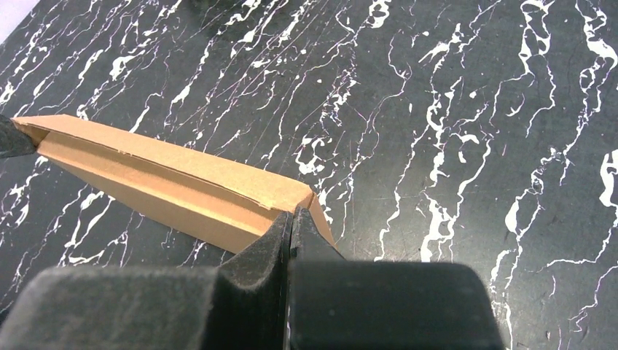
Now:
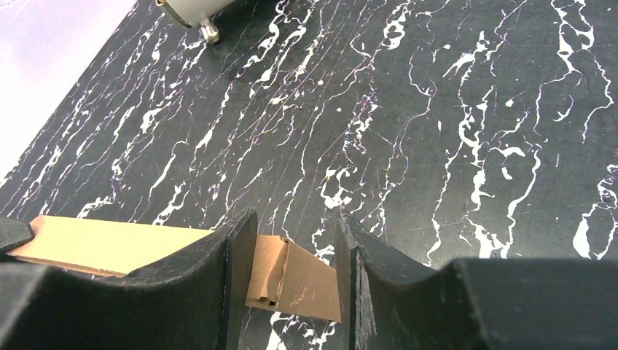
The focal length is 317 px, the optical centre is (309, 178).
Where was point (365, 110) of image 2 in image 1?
[344, 84]
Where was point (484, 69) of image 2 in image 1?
[456, 60]
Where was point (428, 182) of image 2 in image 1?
[394, 158]
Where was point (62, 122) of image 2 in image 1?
[14, 56]
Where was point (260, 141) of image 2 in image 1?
[239, 102]
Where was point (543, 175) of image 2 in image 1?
[491, 161]
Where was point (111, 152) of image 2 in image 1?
[76, 96]
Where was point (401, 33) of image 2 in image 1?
[385, 13]
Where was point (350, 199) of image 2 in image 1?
[322, 167]
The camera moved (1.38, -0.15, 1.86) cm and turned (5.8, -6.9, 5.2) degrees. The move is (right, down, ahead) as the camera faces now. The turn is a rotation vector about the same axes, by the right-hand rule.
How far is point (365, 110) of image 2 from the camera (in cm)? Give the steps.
Match in image 1: (344, 84)
Lens distortion: small
With the camera's turn undone = (344, 84) rotated by (-5.8, 6.9, -5.2) degrees = (375, 112)
Disparity in x = 375 - 365 = 10 px
Pixels from centre = 375 - 309 = 66 px
Depth = (focal length × move right - pixels from centre × move ahead) / disparity = (317 × 1.38 - 66 × 1.86) / 10 = (437.46 - 122.76) / 10 = 314.7 / 10 = 31.5 cm
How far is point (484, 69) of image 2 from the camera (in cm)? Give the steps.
Match in image 1: (456, 60)
Lens distortion: small
With the camera's turn undone = (456, 60) rotated by (-5.8, 6.9, -5.2) degrees = (489, 74)
Disparity in x = 489 - 484 = 5 px, too small to triangulate
Depth ≈ 29.3 cm
